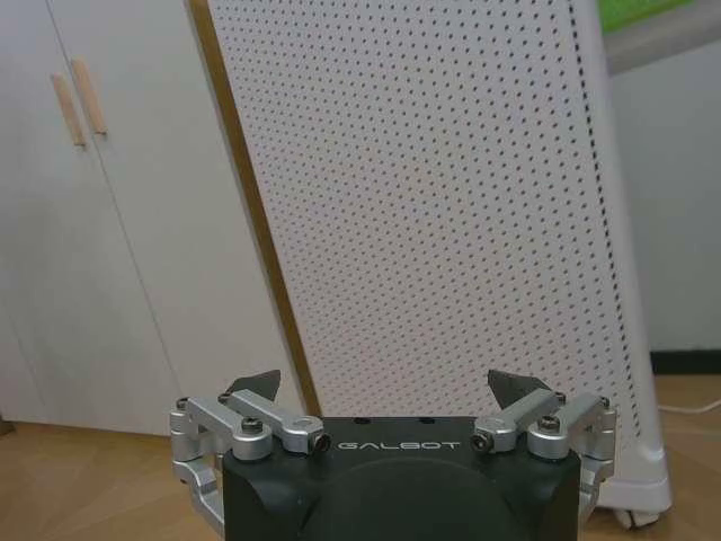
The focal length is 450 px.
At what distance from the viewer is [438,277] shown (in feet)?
2.079

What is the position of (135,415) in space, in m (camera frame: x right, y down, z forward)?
(-0.569, 0.345, 1.118)

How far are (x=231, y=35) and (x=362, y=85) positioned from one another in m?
0.243

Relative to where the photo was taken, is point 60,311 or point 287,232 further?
point 60,311

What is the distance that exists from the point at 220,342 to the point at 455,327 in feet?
1.624

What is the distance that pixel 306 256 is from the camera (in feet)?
2.417

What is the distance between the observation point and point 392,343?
700 mm

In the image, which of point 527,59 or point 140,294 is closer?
point 527,59

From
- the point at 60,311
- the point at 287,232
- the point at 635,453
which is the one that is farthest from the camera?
the point at 60,311

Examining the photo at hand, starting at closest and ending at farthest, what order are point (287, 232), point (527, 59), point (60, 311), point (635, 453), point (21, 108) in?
1. point (527, 59)
2. point (635, 453)
3. point (287, 232)
4. point (21, 108)
5. point (60, 311)

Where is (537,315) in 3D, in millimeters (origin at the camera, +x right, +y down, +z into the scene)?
(231, 47, 578)

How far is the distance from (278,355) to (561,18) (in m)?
0.673

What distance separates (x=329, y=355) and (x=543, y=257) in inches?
15.44

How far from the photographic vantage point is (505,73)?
1.713 feet

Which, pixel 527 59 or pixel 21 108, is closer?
pixel 527 59

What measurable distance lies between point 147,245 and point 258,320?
0.304 m

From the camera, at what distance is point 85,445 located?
1.272 metres

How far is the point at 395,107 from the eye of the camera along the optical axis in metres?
0.596

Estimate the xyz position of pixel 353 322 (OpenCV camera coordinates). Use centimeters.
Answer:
(-1.3, 7.2, 72.7)

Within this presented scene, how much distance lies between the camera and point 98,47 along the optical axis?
82.2 cm

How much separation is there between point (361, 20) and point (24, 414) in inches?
61.77

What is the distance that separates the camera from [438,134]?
0.580 metres

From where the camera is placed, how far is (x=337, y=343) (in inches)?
29.75
